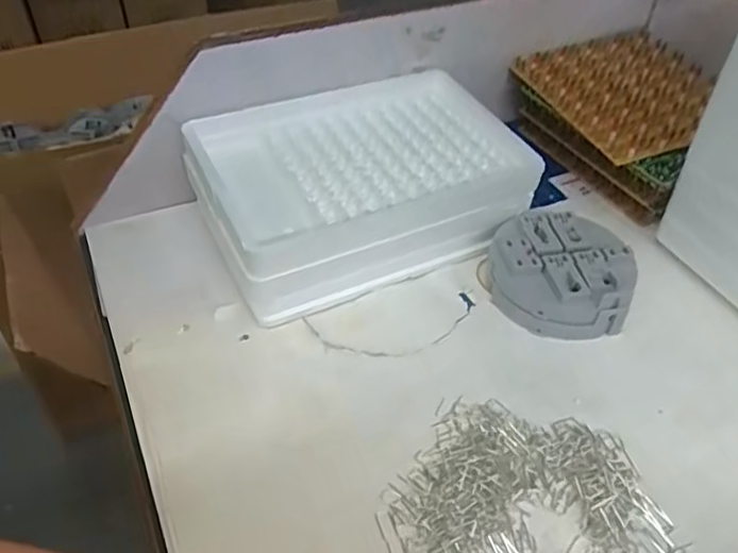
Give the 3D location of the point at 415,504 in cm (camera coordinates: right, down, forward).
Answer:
(2.6, 12.8, 35.1)

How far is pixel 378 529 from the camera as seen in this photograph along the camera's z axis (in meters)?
0.34

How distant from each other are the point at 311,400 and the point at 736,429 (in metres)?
0.27

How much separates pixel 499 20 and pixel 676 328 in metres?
0.32

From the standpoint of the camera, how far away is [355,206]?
1.482 ft

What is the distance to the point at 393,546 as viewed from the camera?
1.092 ft

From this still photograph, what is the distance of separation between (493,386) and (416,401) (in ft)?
0.17

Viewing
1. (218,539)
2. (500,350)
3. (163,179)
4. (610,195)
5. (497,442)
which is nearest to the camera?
(218,539)

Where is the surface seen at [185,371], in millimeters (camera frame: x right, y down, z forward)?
(-122, 63, 415)

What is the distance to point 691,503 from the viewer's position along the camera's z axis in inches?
14.06

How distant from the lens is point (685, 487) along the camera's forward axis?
0.36 metres

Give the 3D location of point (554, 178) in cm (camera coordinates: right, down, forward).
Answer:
(17.5, -9.3, 58.7)

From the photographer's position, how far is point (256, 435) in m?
0.38

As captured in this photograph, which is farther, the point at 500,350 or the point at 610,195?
the point at 610,195

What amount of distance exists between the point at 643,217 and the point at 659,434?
221 millimetres

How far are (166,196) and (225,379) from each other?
17.6 cm

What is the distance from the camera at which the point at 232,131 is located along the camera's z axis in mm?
496

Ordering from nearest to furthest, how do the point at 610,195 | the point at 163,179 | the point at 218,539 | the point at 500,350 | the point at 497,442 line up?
the point at 218,539 < the point at 497,442 < the point at 500,350 < the point at 163,179 < the point at 610,195

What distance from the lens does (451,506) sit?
1.142 feet

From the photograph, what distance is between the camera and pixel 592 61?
592 millimetres

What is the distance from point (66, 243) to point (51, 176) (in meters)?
0.09

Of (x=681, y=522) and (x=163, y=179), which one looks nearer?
(x=681, y=522)

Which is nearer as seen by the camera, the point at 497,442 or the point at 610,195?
the point at 497,442
